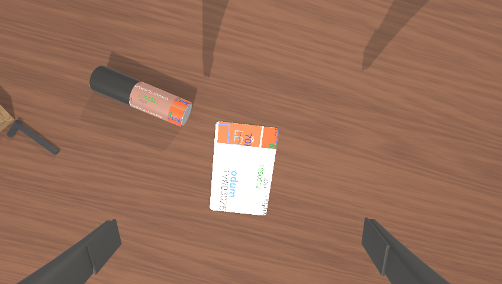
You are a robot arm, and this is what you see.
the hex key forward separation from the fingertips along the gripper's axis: 9 centimetres
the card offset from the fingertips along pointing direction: 10 centimetres
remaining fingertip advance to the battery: 8 centimetres
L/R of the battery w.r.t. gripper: left
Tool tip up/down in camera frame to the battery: up
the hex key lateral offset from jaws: left by 18 centimetres
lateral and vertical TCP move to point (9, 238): left by 24 centimetres, down by 9 centimetres
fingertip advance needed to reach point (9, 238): 9 centimetres
